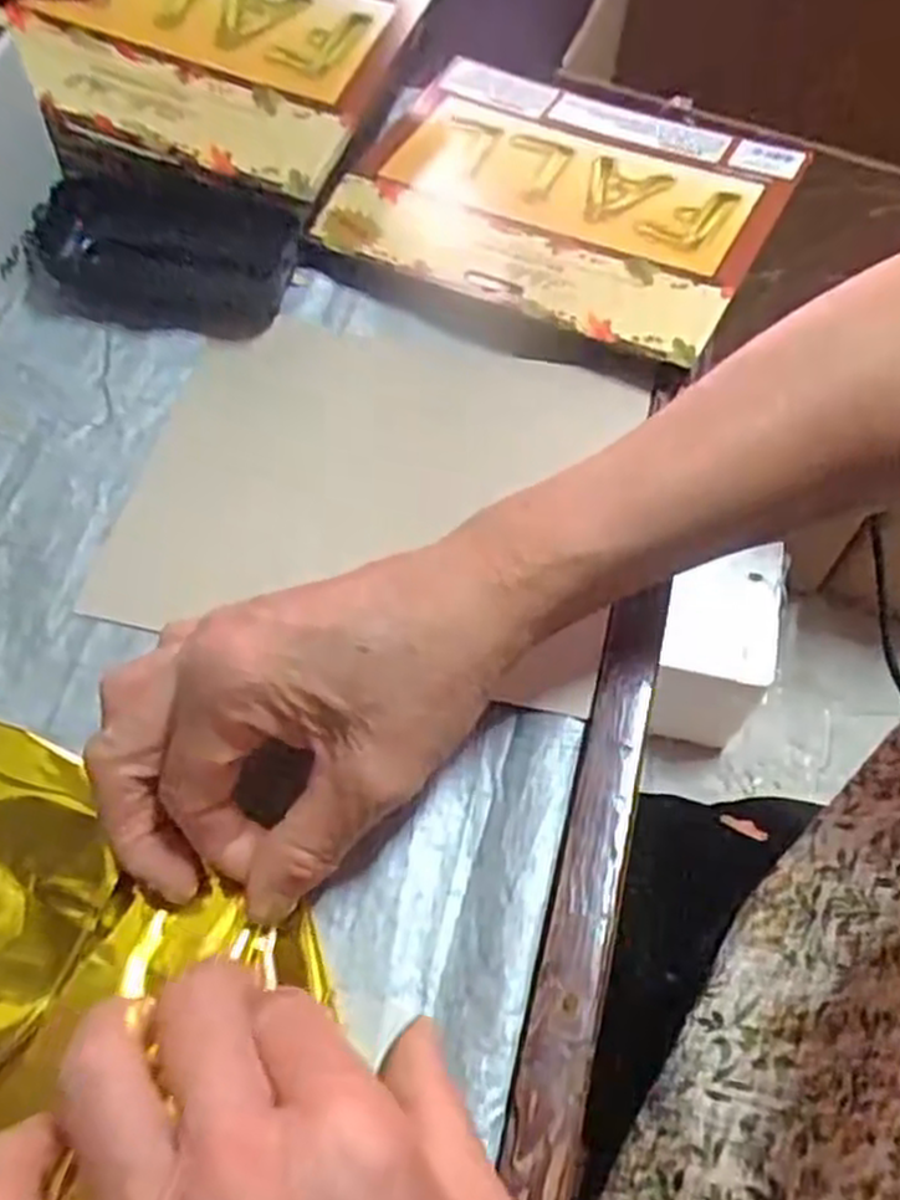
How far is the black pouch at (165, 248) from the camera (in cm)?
40.8
